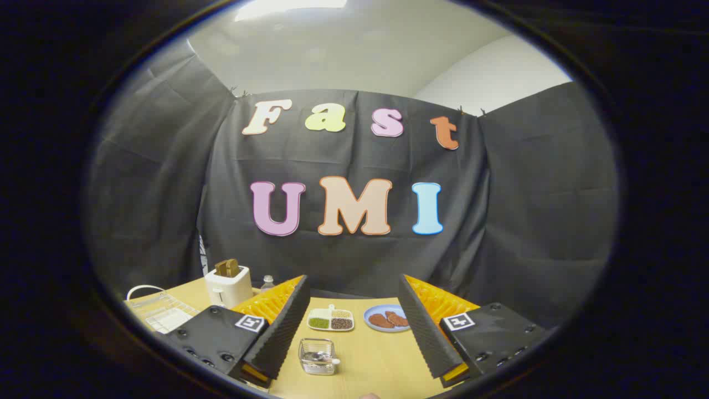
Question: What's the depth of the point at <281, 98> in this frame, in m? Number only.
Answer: 0.964

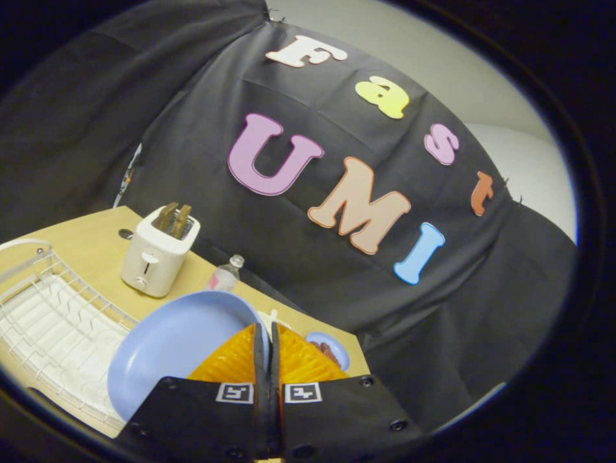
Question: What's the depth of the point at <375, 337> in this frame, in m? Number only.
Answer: 0.936

